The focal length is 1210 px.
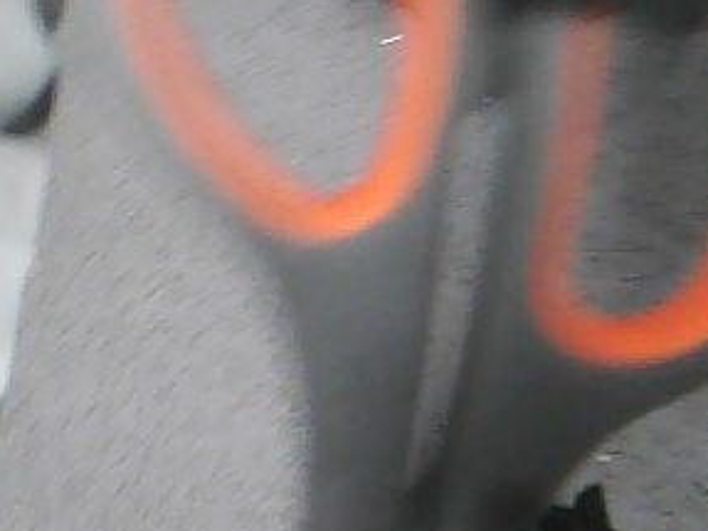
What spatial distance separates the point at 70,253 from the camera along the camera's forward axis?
54.3 cm

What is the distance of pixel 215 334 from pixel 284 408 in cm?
4.7

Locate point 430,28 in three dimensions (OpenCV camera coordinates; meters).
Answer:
(0.008, -0.024, 0.123)

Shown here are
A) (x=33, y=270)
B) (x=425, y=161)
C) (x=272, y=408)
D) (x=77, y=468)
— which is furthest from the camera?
(x=33, y=270)

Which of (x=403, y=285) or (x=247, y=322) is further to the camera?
(x=247, y=322)

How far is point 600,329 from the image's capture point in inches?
5.14

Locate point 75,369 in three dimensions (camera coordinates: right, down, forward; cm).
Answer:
(-12.2, 4.6, 52.4)

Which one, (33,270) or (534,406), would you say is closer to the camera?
(534,406)

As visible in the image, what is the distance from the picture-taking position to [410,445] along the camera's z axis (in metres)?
0.131

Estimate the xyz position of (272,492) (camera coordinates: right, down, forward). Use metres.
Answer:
(-0.031, 0.086, 0.459)

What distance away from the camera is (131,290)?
0.519 metres

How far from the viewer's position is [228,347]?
1.596 feet

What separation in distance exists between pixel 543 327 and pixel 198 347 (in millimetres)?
376

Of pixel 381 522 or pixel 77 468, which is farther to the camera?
pixel 77 468

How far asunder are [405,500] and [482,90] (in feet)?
0.145

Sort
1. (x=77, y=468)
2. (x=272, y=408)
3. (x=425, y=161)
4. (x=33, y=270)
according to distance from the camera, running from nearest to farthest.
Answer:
(x=425, y=161) < (x=272, y=408) < (x=77, y=468) < (x=33, y=270)

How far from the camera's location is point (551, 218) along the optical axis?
0.126 meters

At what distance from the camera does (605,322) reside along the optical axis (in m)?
0.131

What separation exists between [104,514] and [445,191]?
406 millimetres

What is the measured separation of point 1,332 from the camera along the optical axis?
0.545 meters

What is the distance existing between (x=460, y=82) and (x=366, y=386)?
33 millimetres

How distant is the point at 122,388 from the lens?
50.9 cm
